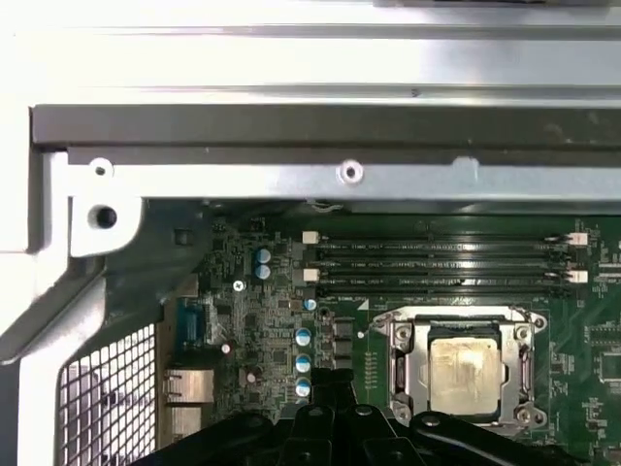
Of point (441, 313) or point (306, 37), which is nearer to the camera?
point (441, 313)

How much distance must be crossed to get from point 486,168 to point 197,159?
0.058m

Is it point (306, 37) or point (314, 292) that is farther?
point (306, 37)

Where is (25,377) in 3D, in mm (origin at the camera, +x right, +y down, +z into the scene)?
(-69, 34, 92)

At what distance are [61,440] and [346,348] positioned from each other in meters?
0.149

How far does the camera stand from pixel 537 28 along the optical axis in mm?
250

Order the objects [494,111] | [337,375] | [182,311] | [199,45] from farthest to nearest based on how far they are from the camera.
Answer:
1. [199,45]
2. [182,311]
3. [337,375]
4. [494,111]

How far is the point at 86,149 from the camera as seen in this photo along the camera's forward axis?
77mm

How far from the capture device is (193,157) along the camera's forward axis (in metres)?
0.076

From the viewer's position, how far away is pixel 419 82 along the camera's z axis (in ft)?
0.823

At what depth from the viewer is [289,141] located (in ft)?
0.248

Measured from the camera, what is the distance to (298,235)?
224 mm

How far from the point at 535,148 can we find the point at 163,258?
0.374ft

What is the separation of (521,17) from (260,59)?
0.174m

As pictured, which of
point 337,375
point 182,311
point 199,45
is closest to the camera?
point 337,375

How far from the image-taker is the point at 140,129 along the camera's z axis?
0.076 meters

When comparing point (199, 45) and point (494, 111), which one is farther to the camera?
point (199, 45)

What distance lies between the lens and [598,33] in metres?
0.250

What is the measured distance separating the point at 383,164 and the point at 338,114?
0.044ft

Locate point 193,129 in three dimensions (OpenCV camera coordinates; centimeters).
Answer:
(-2.3, -2.1, 7.6)

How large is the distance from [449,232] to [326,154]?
16.8cm

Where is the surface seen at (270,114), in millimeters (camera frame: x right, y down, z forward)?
(-7, -24, 76)

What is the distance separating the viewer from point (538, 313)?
0.737ft
